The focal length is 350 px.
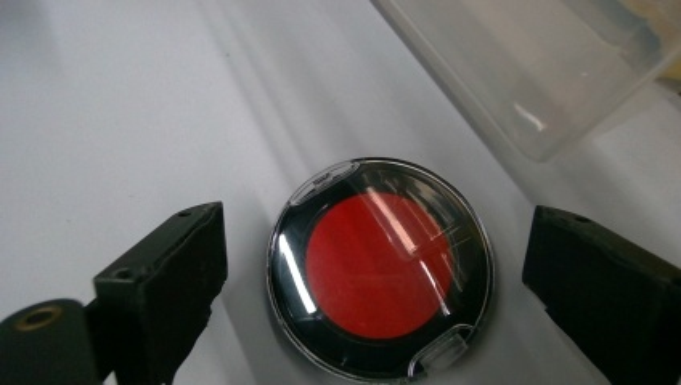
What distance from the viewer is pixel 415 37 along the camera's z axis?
0.136 metres

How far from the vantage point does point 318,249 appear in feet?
0.321

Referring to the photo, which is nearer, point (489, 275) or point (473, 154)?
point (489, 275)

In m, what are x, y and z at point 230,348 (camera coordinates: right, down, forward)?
(-0.030, 0.043, 0.096)

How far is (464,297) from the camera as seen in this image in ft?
0.301

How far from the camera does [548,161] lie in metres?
0.114

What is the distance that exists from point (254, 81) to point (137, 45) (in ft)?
0.174

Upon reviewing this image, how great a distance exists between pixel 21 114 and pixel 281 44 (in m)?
0.099

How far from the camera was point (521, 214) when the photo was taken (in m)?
0.108

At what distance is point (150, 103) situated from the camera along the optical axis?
128mm

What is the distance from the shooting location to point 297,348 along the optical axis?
90mm

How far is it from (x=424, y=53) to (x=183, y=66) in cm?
9.2

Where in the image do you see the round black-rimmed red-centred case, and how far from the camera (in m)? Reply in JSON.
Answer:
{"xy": [381, 278], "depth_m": 0.094}

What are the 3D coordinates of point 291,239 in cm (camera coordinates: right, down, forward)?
(-1.4, 1.4, 9.9)

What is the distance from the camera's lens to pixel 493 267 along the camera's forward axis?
10.2 cm

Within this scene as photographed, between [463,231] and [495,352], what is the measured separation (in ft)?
0.109

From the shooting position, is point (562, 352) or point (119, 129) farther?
point (119, 129)
